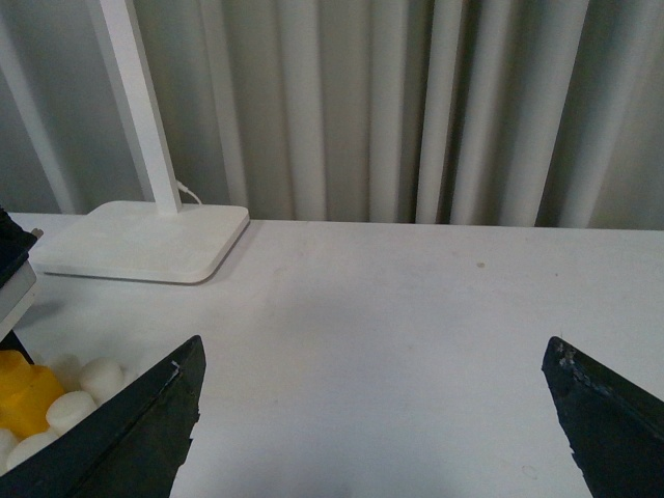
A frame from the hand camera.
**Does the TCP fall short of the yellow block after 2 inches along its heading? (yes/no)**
yes

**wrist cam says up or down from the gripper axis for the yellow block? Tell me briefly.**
Nudge it down.

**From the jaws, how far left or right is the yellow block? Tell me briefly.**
From here, 7.9 inches to the left.

